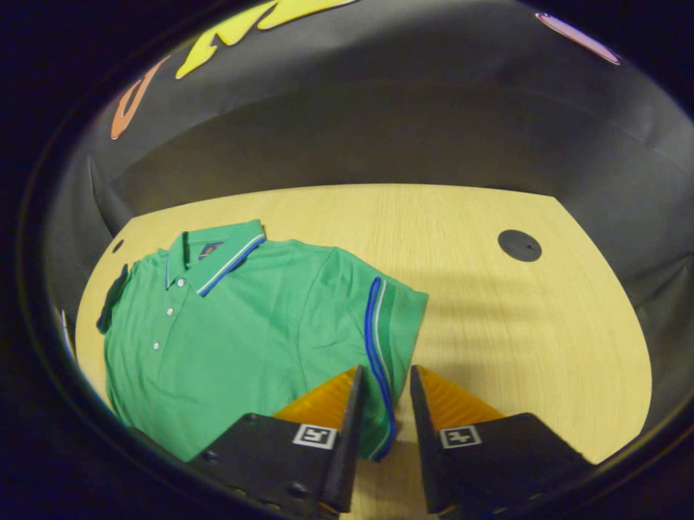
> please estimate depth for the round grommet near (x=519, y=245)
20.1 cm.
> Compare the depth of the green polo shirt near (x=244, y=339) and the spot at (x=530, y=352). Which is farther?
The green polo shirt near (x=244, y=339).
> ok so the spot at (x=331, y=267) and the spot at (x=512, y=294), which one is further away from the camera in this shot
The spot at (x=331, y=267).
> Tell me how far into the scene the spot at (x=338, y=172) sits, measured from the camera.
32.8 cm.
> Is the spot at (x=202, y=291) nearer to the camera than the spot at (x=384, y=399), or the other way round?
The spot at (x=384, y=399).
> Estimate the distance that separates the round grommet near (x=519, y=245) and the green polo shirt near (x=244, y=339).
28.9 cm.
